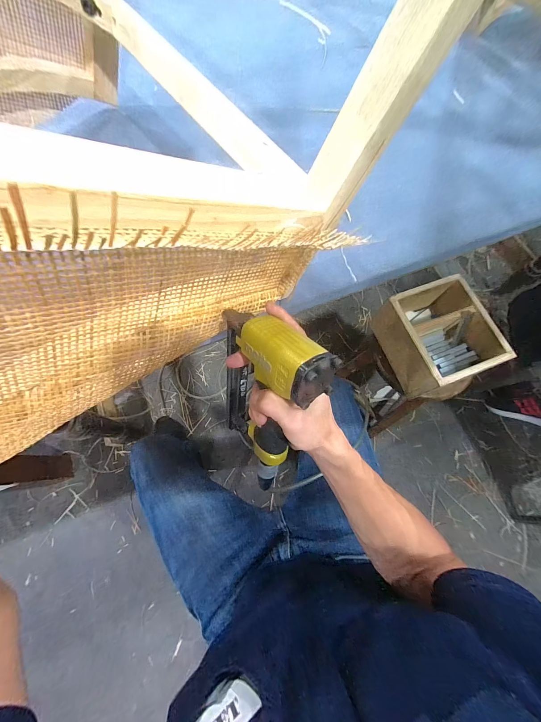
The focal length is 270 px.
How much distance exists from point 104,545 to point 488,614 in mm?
1114

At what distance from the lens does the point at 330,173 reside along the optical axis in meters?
0.262

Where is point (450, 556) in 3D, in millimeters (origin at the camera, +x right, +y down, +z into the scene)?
(205, 222, 313)

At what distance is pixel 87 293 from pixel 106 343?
6.3 cm

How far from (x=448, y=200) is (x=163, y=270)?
0.509 m

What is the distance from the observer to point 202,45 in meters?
0.594

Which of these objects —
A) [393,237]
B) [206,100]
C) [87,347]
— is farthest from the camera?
[393,237]

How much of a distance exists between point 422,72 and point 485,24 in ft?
2.614

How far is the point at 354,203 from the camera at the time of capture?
1.466ft

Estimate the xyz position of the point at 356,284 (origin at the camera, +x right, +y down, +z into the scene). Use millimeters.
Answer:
(128, -113, 409)

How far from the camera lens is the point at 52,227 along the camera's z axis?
0.146 meters

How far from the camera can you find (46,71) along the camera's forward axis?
42.1cm

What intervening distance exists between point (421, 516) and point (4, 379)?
44.4 cm

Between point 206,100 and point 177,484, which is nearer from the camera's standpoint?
point 206,100

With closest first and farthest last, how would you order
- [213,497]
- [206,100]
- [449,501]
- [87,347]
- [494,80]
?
1. [87,347]
2. [206,100]
3. [213,497]
4. [494,80]
5. [449,501]

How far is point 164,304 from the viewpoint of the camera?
0.258 m

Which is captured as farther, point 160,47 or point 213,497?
point 213,497

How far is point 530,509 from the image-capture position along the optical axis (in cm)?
102.7

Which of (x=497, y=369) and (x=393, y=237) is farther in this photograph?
(x=497, y=369)

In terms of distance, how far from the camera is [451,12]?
0.180 meters

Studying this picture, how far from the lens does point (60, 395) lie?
261mm

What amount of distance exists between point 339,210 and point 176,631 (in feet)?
4.020

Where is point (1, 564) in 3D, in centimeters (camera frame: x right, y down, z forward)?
(-91.0, 68.5, 92.9)
